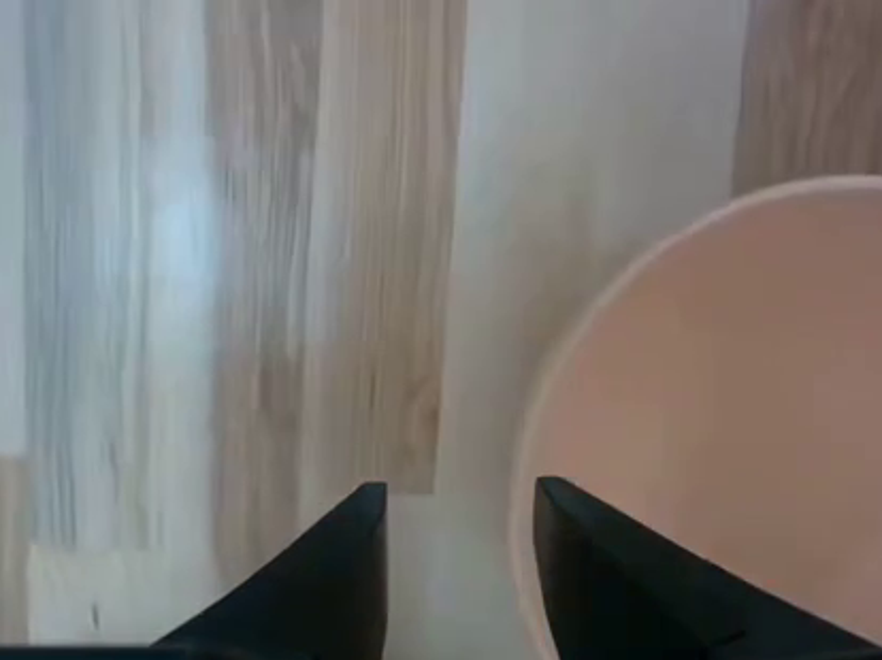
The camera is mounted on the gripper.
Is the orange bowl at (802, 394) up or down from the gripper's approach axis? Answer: Shift down.
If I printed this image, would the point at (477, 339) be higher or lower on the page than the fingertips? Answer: The point at (477, 339) is higher in the image.
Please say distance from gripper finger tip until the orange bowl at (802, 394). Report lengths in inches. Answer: 6.7 inches from the fingertips.
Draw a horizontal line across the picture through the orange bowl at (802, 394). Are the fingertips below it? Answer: Yes.
